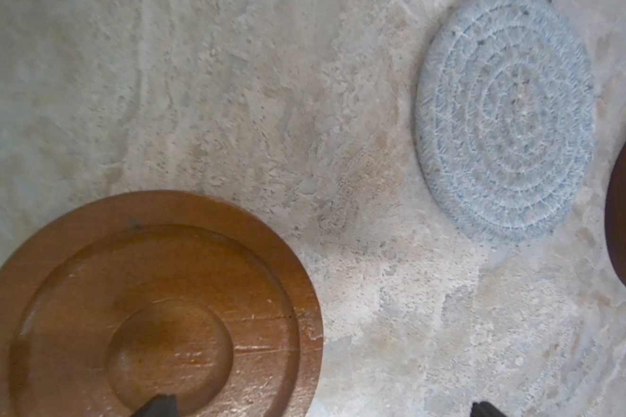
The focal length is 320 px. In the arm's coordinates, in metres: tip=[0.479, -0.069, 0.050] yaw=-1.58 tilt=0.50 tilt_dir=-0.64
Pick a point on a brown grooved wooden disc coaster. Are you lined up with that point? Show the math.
Brown grooved wooden disc coaster: at (156, 295)
Where the gripper would land: (297, 361)
Error right in the image ~ -0.049 m
Error up in the image ~ 0.028 m
Image right, in the arm's axes = (cos(yaw), sin(yaw)) = (cos(-1.58), sin(-1.58)) = (-0.009, -1.000)
Image up, in the arm's axes = (-sin(yaw), cos(yaw)) = (1.000, -0.009)
Move = error right * image right + error up * image up = -0.049 * (-0.009, -1.000) + 0.028 * (1.000, -0.009) = (0.028, 0.049) m
New position = tip + move = (0.479, -0.069) + (0.028, 0.049) = (0.507, -0.020) m
Length of the move = sqrt(0.028**2 + 0.049**2) = 0.056 m
Lined up (within 0.02 m)? 0.056 >= 0.02, so no
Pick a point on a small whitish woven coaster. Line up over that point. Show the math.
Small whitish woven coaster: at (505, 104)
Where the gripper would land: (297, 361)
Error right in the image ~ 0.097 m
Error up in the image ~ 0.100 m
Image right, in the arm's axes = (cos(yaw), sin(yaw)) = (cos(-1.58), sin(-1.58)) = (-0.009, -1.000)
Image up, in the arm's axes = (-sin(yaw), cos(yaw)) = (1.000, -0.009)
Move = error right * image right + error up * image up = 0.097 * (-0.009, -1.000) + 0.100 * (1.000, -0.009) = (0.099, -0.098) m
New position = tip + move = (0.479, -0.069) + (0.099, -0.098) = (0.578, -0.167) m
Length of the move = sqrt(0.099**2 + (-0.098)**2) = 0.139 m
Already lined up (within 0.02 m)? 0.139 >= 0.02, so no
